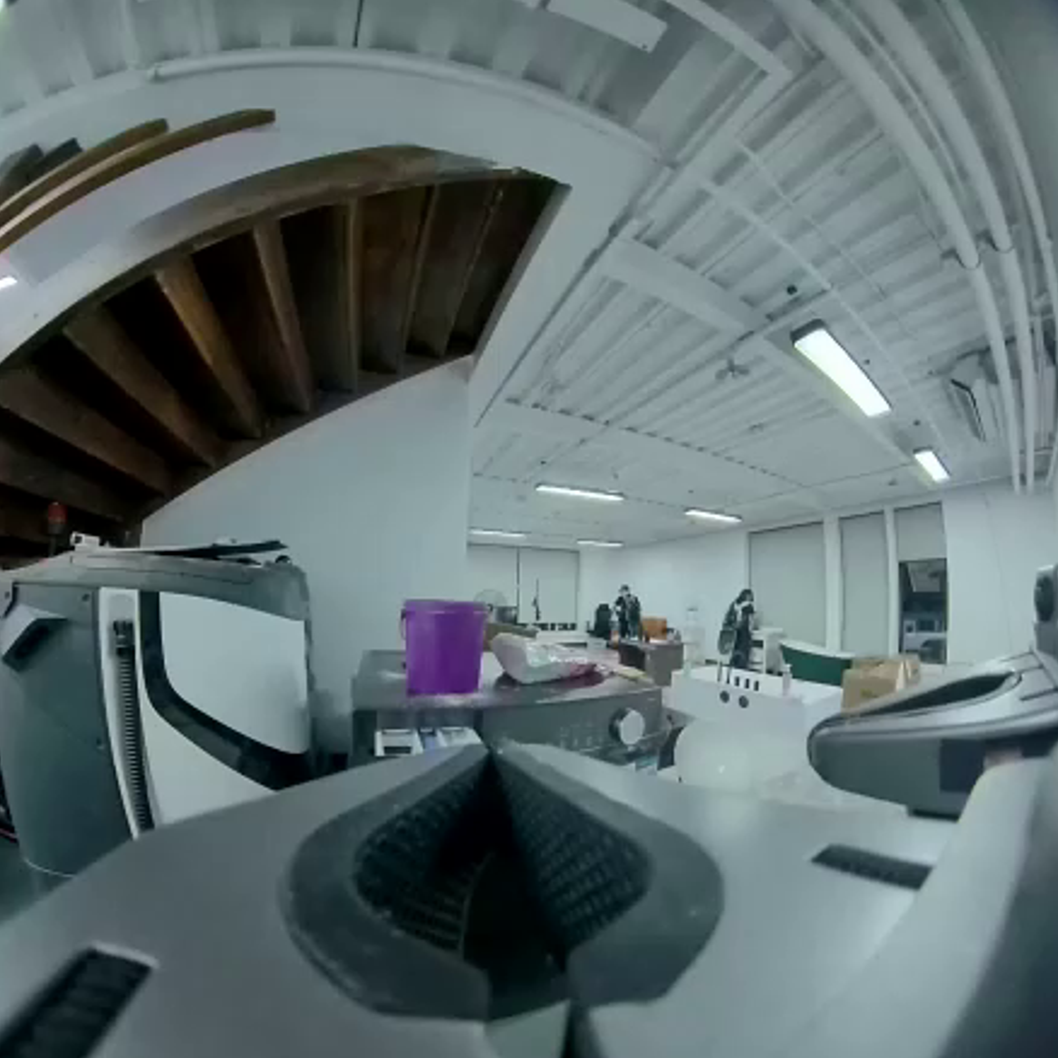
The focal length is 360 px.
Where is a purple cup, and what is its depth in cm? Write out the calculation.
Pixel: (443, 648)
Edges: (404, 648), (481, 648)
Size in the image = 481 − 404 = 77 px
Actual size ≈ 14.1 cm
Distance = focal length × actual size / size in the image = 360 × 14.1 / 77 = 65.9 cm
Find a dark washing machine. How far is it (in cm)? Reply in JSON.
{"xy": [501, 716], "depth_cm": 57.4}
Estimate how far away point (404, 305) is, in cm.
136.7
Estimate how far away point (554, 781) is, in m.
0.08
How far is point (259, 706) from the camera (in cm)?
61.0
